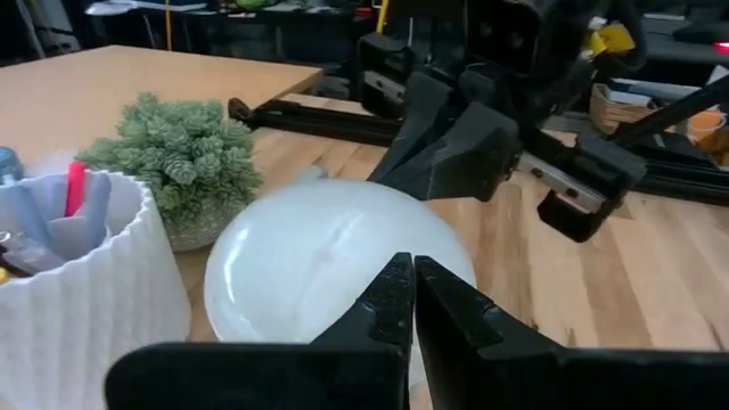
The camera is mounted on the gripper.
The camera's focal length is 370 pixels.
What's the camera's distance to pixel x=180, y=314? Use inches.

Approximately 10.6 inches.

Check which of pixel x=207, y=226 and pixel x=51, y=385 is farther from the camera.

Pixel x=207, y=226.

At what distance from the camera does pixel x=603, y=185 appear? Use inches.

Approximately 7.2 inches.

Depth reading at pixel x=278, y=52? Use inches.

Approximately 90.3 inches.

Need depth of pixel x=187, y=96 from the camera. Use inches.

Approximately 29.2 inches.

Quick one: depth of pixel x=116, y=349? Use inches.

Approximately 8.7 inches.

